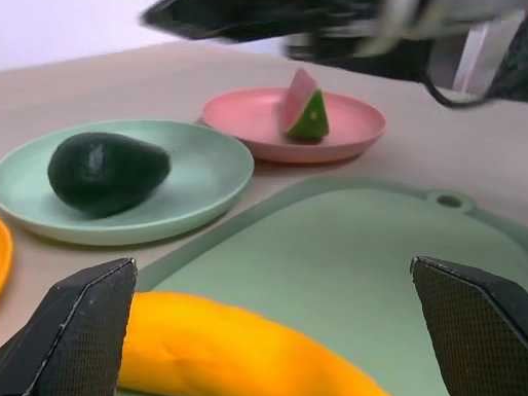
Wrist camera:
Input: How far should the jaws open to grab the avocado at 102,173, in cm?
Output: My estimate is 7.0 cm.
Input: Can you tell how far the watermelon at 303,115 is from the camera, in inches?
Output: I'd estimate 15.0 in.
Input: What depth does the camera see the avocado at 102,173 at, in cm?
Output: It's about 25.9 cm away.
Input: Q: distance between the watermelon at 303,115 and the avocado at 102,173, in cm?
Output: I'd say 20.6 cm.
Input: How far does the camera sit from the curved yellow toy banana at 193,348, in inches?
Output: 6.0 in from the camera.
